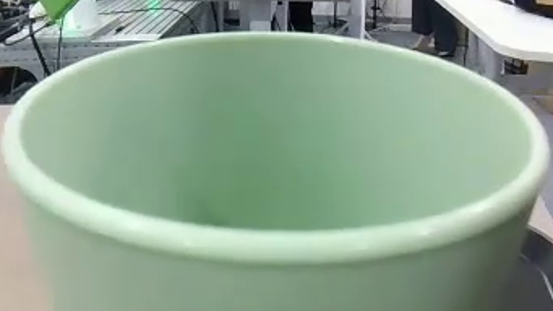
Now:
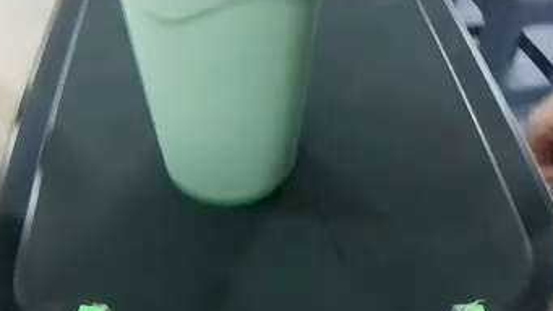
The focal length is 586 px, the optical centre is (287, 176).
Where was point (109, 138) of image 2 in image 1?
out of view
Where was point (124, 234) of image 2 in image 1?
out of view
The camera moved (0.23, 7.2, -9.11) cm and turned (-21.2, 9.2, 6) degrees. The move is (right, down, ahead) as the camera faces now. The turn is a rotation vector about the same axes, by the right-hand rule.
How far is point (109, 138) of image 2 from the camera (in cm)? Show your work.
Match in image 1: out of view, so can't triangulate
Depth ≈ 30.0 cm
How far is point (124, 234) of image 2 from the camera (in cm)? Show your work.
Match in image 1: out of view, so can't triangulate
Depth ≈ 26.1 cm
